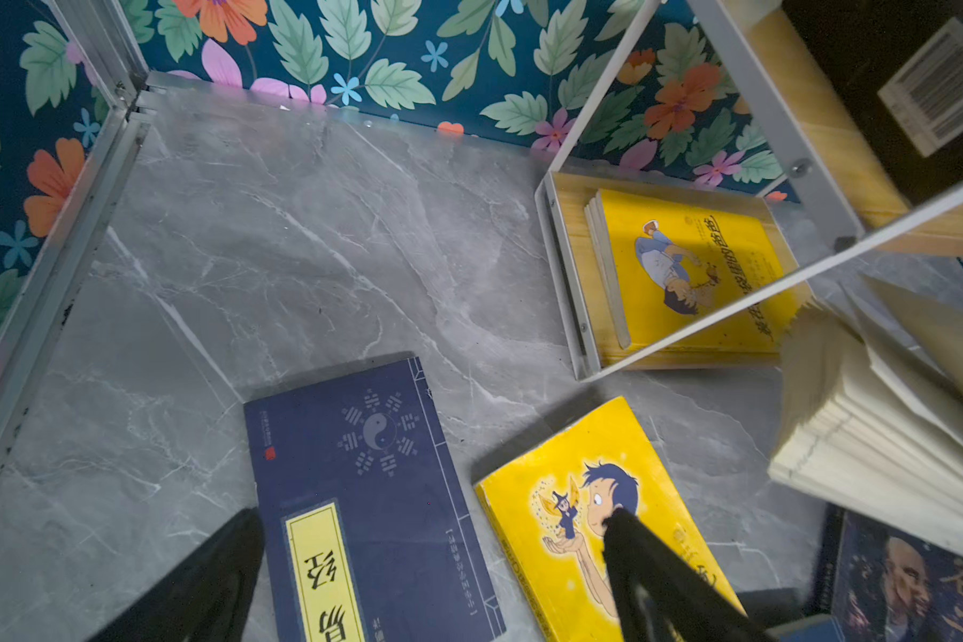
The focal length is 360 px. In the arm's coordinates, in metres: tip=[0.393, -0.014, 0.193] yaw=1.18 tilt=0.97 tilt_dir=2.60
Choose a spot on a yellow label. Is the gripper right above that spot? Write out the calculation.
Yellow label: pixel (320, 563)
Going straight down, the gripper lands at: (379, 531)
Error right in the picture ≈ -0.035 m
Error up in the picture ≈ -0.015 m
Picture right, in the arm's axes = (cos(yaw), sin(yaw)) = (cos(1.18), sin(1.18)) = (0.381, 0.925)
Picture up, in the arm's axes = (-sin(yaw), cos(yaw)) = (-0.925, 0.381)
Move = error right · picture right + error up · picture up = -0.035 · (0.381, 0.925) + (-0.015) · (-0.925, 0.381) = (0.001, -0.038) m
Target = tip + move = (0.393, -0.014) + (0.001, -0.038) = (0.394, -0.052) m
Length of the move = √(0.001² + (-0.038)²) = 0.038 m
Lined up (within 0.02 m)? 0.038 ≥ 0.02, so no
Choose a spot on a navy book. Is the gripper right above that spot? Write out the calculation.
Navy book: pixel (377, 567)
Going straight down, the gripper lands at: (379, 531)
Error right in the picture ≈ 0.000 m
Error up in the picture ≈ -0.019 m
Picture right, in the arm's axes = (cos(yaw), sin(yaw)) = (cos(1.18), sin(1.18)) = (0.381, 0.925)
Picture up, in the arm's axes = (-sin(yaw), cos(yaw)) = (-0.925, 0.381)
Move = error right · picture right + error up · picture up = 0.000 · (0.381, 0.925) + (-0.019) · (-0.925, 0.381) = (0.018, -0.007) m
Target = tip + move = (0.393, -0.014) + (0.018, -0.007) = (0.411, -0.021) m
Length of the move = √(0.018² + (-0.007)²) = 0.019 m
Lined up (within 0.02 m)? 0.019 < 0.02, so yes
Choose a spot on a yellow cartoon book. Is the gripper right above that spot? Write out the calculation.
Yellow cartoon book: pixel (551, 496)
Going straight down, the gripper lands at: (379, 531)
Error right in the picture ≈ 0.127 m
Error up in the picture ≈ 0.020 m
Picture right, in the arm's axes = (cos(yaw), sin(yaw)) = (cos(1.18), sin(1.18)) = (0.381, 0.925)
Picture up, in the arm's axes = (-sin(yaw), cos(yaw)) = (-0.925, 0.381)
Move = error right · picture right + error up · picture up = 0.127 · (0.381, 0.925) + 0.020 · (-0.925, 0.381) = (0.030, 0.125) m
Target = tip + move = (0.393, -0.014) + (0.030, 0.125) = (0.423, 0.111) m
Length of the move = √(0.030² + 0.125²) = 0.129 m
Lined up (within 0.02 m)? 0.129 ≥ 0.02, so no
